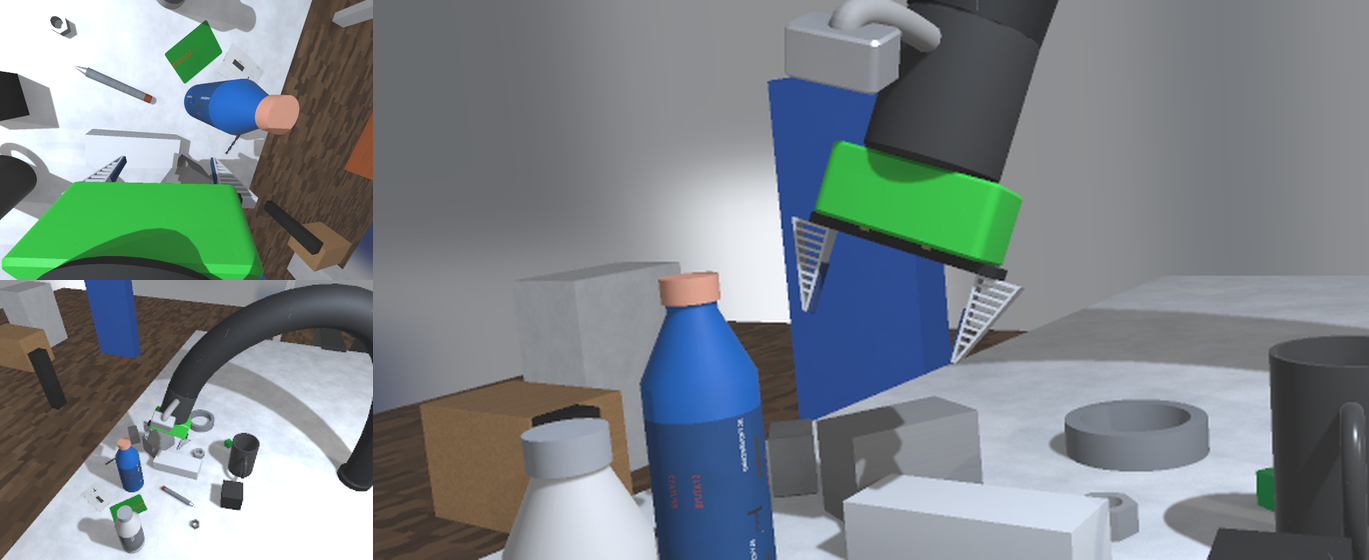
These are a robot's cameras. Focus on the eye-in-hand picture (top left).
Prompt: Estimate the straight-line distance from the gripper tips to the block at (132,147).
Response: Distance is 10cm.

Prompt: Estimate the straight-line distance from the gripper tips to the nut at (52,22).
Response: Distance is 22cm.

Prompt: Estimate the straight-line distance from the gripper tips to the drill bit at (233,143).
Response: Distance is 21cm.

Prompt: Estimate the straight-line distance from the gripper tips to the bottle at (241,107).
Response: Distance is 8cm.

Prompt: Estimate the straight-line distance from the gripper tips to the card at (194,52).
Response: Distance is 19cm.

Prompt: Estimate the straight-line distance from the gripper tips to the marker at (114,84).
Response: Distance is 15cm.

